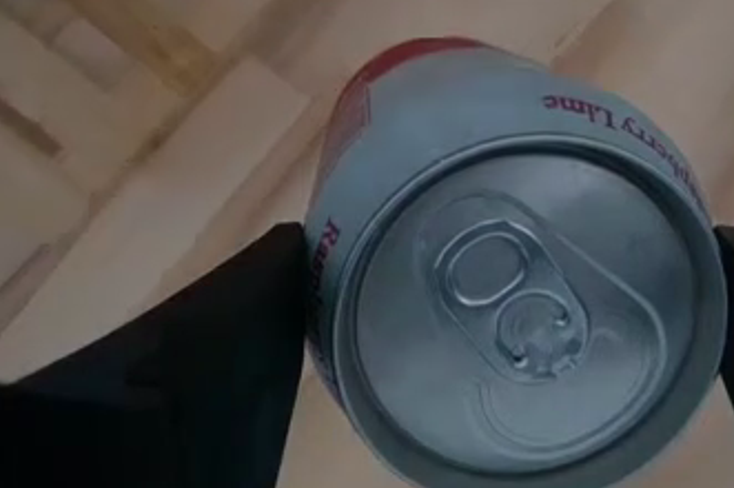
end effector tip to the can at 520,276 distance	17mm
